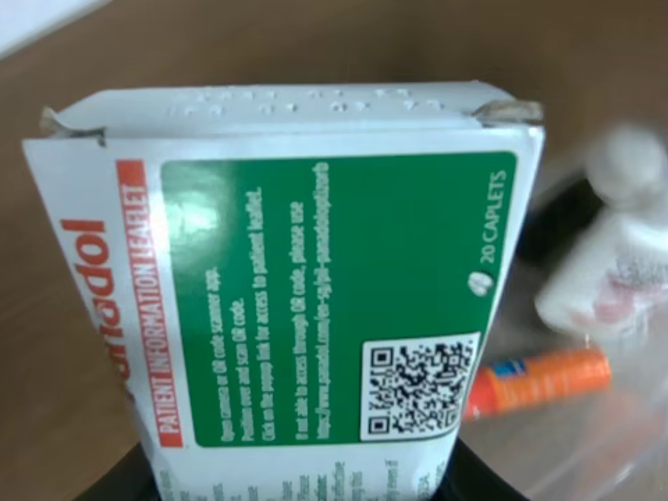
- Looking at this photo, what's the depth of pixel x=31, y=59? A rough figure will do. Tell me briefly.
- Pixel x=31, y=59 sits about 40 centimeters away.
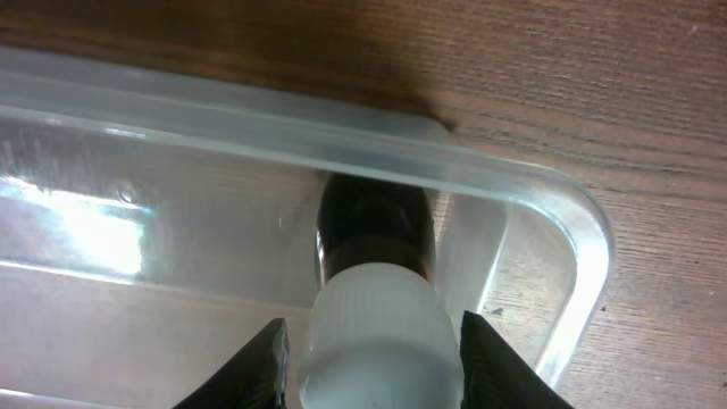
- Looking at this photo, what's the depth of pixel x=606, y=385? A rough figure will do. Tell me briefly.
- Pixel x=606, y=385 sits about 21 centimeters away.
